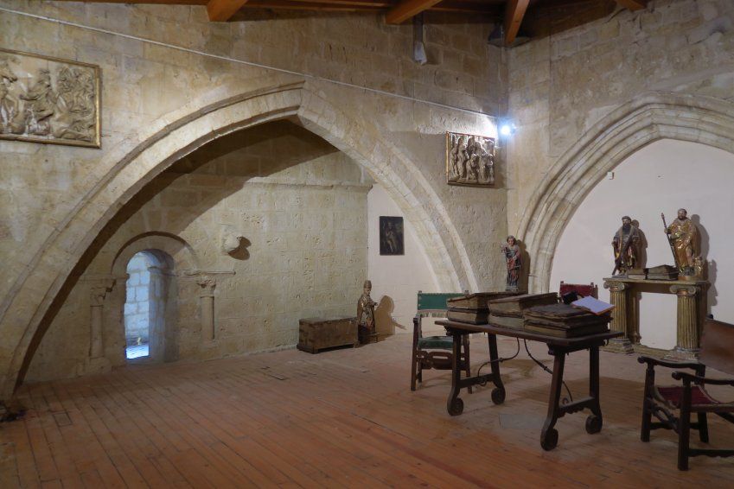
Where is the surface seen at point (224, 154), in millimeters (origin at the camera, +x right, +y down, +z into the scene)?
(-1733, -1098, 6195)

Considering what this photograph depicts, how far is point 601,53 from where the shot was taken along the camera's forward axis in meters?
6.54

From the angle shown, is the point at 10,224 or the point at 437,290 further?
the point at 437,290

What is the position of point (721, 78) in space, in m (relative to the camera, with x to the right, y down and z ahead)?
(3.76, -1.77, 5.41)

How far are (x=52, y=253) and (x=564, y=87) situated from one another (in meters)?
6.36

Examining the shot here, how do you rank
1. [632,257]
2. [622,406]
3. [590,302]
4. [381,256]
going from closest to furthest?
[590,302] < [622,406] < [632,257] < [381,256]

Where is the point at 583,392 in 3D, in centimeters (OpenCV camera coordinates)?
(179, 123, 423)

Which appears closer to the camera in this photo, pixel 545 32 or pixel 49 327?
pixel 49 327

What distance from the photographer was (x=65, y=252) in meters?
4.45

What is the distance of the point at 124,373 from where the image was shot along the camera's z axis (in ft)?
17.5

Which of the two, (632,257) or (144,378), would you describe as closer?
(144,378)

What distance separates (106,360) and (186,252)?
1428 mm

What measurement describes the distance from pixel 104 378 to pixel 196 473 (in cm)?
283

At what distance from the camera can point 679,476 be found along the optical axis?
272 centimetres

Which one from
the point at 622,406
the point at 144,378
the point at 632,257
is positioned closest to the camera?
the point at 622,406

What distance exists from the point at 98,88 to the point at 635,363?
19.6ft

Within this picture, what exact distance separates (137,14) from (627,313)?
20.3 feet

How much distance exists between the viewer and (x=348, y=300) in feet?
23.6

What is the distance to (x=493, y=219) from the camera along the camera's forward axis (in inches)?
293

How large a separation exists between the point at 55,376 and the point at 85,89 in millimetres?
2839

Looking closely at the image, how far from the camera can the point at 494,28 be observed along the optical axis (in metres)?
7.34

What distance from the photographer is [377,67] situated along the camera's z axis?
641 centimetres

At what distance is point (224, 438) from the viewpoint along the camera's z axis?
338 cm
